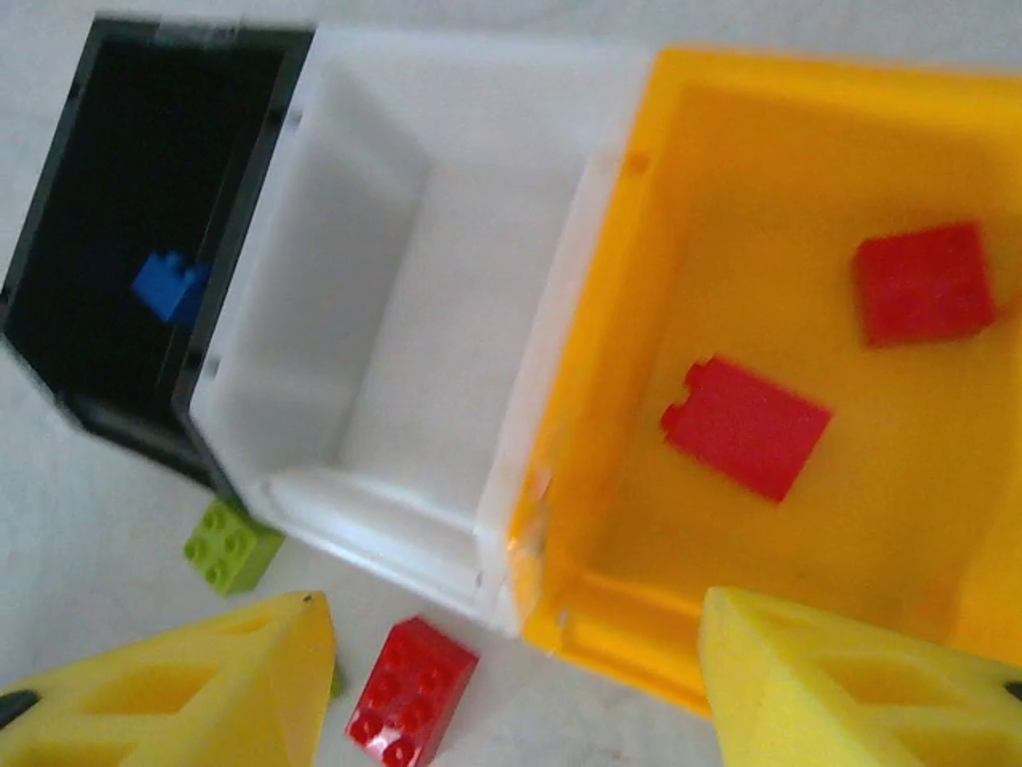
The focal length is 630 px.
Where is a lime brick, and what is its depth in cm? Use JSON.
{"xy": [233, 547], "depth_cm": 27.2}
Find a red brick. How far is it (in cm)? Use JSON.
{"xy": [412, 686], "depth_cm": 23.2}
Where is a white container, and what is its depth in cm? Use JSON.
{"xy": [400, 290], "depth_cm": 27.1}
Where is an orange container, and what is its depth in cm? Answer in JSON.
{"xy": [639, 480], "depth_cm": 22.8}
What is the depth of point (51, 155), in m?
0.255
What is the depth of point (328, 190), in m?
0.219
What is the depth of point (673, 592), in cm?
21.8
